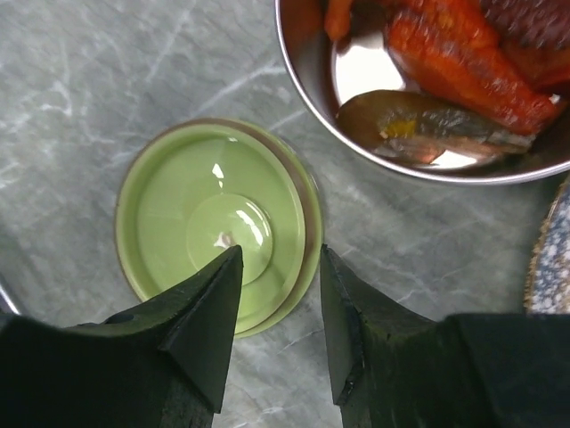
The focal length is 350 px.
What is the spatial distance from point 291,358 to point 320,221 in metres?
0.073

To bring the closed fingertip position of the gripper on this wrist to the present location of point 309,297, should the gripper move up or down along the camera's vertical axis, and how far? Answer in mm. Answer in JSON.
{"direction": "down", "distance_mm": 24}

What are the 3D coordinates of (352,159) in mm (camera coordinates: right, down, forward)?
(29, -25, 167)

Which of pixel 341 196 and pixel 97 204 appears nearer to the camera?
pixel 341 196

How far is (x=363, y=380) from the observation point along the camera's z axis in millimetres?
58

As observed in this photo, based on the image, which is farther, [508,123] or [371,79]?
[371,79]

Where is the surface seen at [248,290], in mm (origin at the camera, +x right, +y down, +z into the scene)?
(-22, 39, 176)

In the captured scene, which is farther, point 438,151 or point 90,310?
point 90,310

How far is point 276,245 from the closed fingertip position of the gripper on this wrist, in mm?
21

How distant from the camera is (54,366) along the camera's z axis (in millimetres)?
40

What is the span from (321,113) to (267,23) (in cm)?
9.8

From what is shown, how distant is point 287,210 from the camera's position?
166mm

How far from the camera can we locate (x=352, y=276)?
109mm

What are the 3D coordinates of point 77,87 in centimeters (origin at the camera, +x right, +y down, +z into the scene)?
(-13.1, -7.6, 21.2)

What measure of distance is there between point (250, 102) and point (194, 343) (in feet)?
0.431

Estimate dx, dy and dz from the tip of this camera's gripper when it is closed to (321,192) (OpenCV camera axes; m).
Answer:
(0.020, -0.028, 0.023)

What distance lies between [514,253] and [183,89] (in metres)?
0.182

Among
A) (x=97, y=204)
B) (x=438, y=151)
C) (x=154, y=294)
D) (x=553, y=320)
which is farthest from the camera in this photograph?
(x=97, y=204)

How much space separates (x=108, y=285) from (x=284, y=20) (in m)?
0.183

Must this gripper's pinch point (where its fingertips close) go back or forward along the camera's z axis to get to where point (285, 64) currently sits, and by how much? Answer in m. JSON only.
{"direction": "back", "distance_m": 0.042}

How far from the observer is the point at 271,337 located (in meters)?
0.183

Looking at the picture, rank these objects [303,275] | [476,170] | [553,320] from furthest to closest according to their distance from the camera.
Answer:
[303,275] > [476,170] > [553,320]

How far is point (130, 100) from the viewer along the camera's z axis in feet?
0.660

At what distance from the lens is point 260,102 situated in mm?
179

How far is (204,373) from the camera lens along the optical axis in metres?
0.091

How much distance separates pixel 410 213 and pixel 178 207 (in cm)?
11.8

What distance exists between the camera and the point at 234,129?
0.546ft
